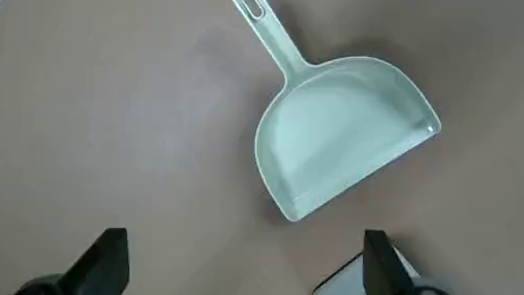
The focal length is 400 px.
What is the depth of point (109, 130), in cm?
53.7
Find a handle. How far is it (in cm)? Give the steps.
Location: (250, 1)
Edge pixels: (256, 34), (278, 20)
Apparent size = √((278 − 256)² + (34 − 20)²) = 26 px
Actual size ≈ 3.0 cm
Depth = focal length × actual size ÷ apparent size = 400 × 3.0 ÷ 26 = 46.2 cm
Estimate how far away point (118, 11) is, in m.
0.517
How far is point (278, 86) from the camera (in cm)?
52.5
